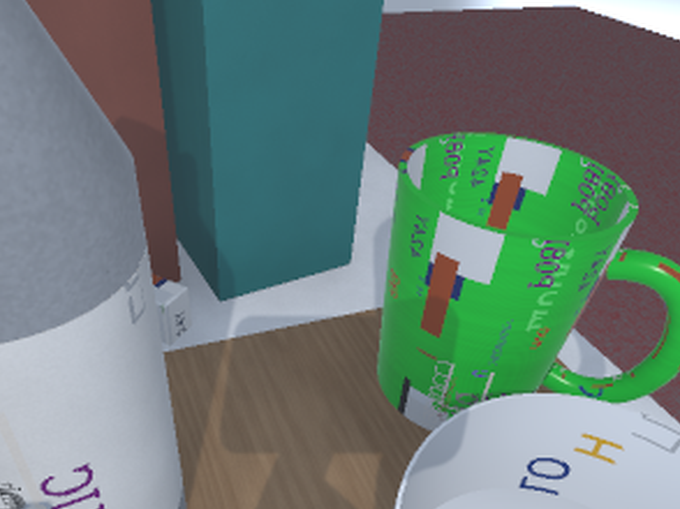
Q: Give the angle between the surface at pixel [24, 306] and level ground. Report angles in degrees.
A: 90 degrees.
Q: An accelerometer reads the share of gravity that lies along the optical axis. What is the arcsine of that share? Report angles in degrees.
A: 34 degrees.
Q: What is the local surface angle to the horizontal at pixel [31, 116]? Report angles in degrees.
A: 65 degrees.
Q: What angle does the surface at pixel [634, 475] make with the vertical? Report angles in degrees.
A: 4 degrees.
